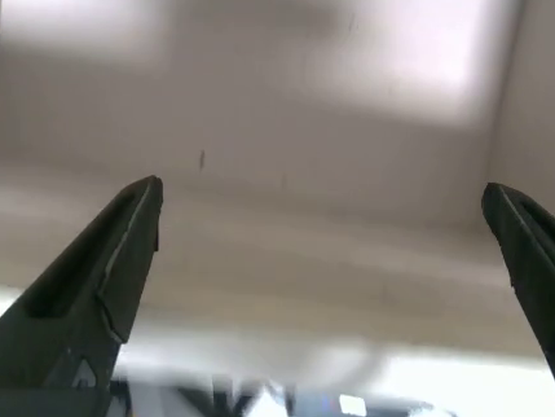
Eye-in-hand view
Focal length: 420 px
distance the bare drawer floor located at column 245, row 114 and pixel column 176, row 162
In cm, please. Answer: roughly 5.5 cm
distance from camera to the bare drawer floor located at column 245, row 114? In cm, please. Answer: roughly 28.0 cm
How far is pixel column 176, row 162 from where the picture was taken? In cm, please. Answer: roughly 28.3 cm
Could you estimate how far pixel column 26, row 79 is from the camera? In cm, please. Answer: roughly 26.8 cm
Distance of pixel column 356, row 171 from the lens? In cm, please. Answer: roughly 29.0 cm
At what distance from the camera does pixel column 325, row 57 appear? In cm, please. Answer: roughly 27.7 cm
Find the depth of pixel column 390, row 70. In cm, please. Answer: roughly 28.0 cm
